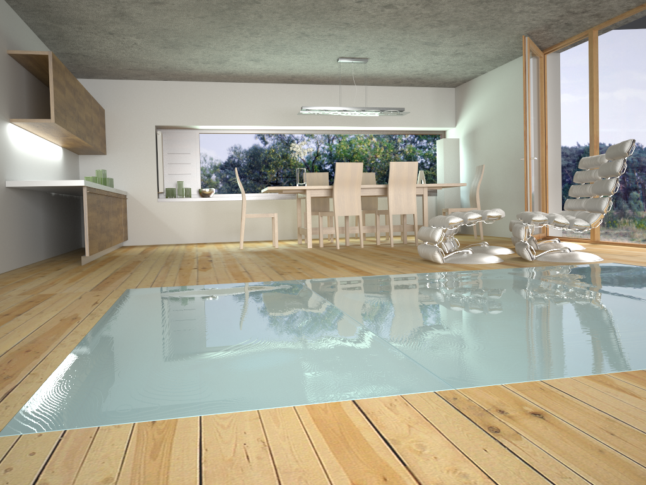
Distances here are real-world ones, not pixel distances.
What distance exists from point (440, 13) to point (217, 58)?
9.71 ft

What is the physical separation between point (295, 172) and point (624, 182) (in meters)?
4.97

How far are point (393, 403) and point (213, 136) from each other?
8.05 metres

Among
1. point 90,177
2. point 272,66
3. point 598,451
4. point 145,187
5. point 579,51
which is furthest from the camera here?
point 579,51

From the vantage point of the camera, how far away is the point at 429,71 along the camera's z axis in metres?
8.22

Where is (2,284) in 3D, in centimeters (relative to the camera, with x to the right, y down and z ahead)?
(-229, 42, 401)

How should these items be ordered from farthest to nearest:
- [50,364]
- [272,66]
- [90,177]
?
[272,66] → [90,177] → [50,364]

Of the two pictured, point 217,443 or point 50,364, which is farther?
point 50,364

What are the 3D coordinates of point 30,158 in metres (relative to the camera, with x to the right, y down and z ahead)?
(-3.00, -0.69, 5.74)

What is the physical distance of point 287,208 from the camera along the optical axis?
8.84 metres

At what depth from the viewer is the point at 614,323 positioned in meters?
2.23

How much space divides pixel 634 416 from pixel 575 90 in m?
20.7

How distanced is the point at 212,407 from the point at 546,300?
196 centimetres

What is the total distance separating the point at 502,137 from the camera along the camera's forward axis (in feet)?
26.3

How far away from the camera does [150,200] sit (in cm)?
838

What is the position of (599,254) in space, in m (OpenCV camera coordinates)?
(2.54, 0.26, 5.15)

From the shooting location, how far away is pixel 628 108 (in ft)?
19.3

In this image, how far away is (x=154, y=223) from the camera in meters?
8.39

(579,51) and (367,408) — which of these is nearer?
(367,408)

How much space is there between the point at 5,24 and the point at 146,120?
3.26m

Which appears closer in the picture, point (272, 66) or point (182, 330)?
point (182, 330)

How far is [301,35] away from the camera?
633cm

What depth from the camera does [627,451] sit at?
1.09m
